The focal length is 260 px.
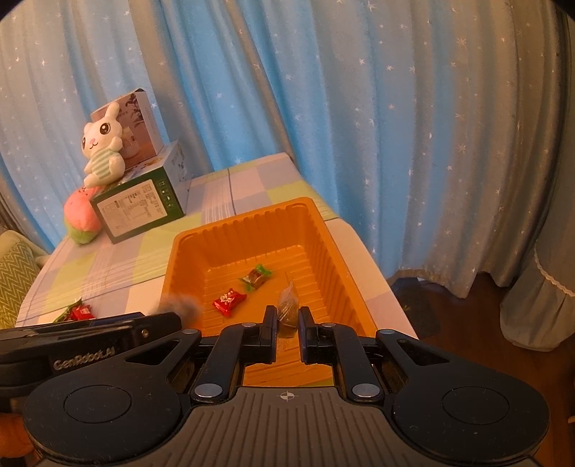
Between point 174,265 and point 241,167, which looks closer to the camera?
point 174,265

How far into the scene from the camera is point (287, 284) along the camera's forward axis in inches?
14.35

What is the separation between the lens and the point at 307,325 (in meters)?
0.107

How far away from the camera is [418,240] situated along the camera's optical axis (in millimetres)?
1051

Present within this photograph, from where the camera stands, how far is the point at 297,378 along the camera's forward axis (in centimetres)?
25.6

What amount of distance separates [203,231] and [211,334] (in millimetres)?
156

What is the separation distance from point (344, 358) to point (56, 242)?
169.6cm

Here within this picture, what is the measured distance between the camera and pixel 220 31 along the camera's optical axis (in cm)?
58.1

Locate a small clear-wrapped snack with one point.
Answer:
(287, 306)

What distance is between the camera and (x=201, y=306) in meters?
0.359

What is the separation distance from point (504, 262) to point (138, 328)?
1.395m

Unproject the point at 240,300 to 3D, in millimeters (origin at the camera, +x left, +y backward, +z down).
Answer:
(60, -349, 68)

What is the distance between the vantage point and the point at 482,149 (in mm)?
685

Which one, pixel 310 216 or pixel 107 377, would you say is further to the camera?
pixel 310 216

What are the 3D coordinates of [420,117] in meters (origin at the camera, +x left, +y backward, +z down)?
(-0.427, -0.709, -0.417)

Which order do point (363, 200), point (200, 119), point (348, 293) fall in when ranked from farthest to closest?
point (363, 200) > point (200, 119) > point (348, 293)

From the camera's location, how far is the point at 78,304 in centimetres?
38.9

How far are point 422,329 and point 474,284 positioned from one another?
0.405 meters
